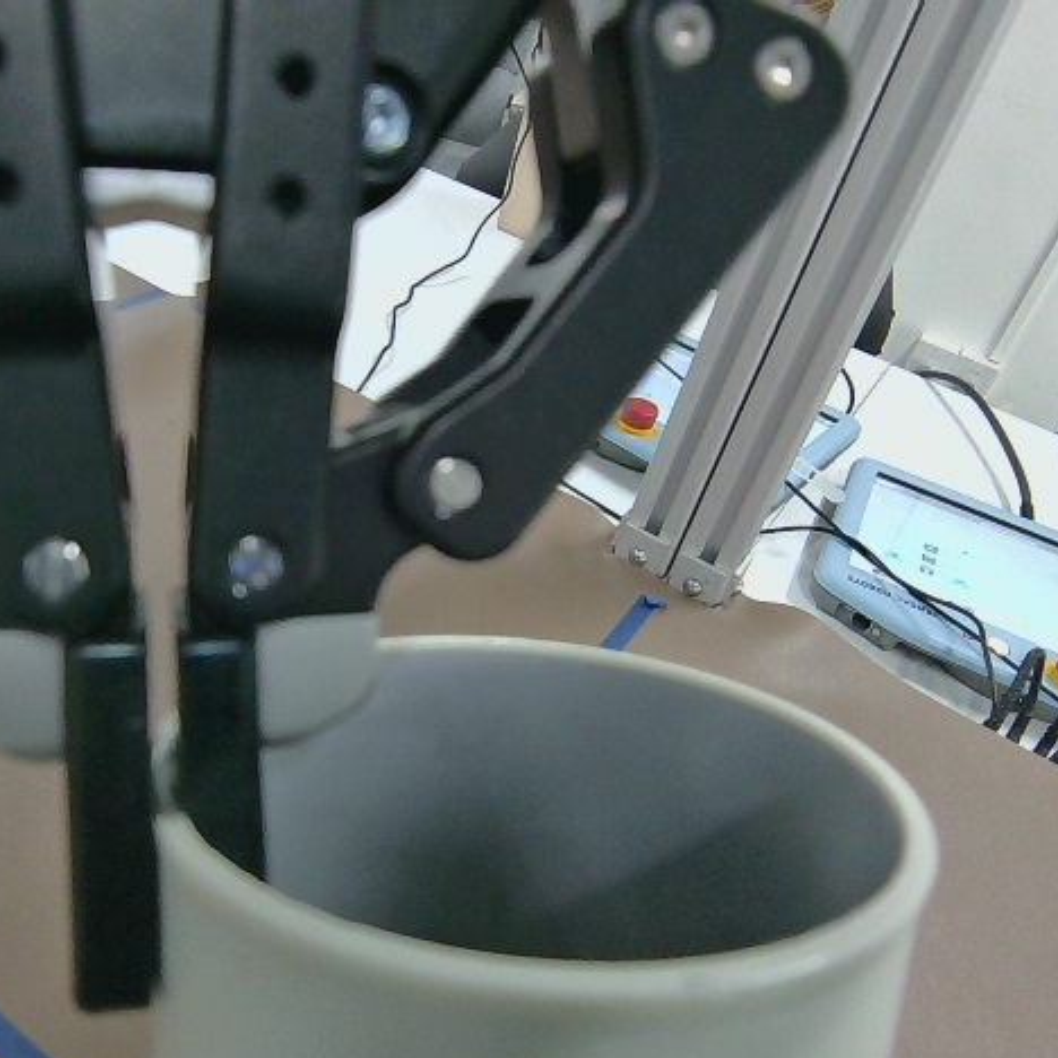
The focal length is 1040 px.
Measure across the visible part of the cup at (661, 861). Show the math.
True span ≈ 8.0 cm
Endpoints: (161, 861), (937, 861)
Span in the image = 937 - 161 = 776 px
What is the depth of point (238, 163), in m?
0.091
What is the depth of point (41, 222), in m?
0.089
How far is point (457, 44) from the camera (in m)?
0.094
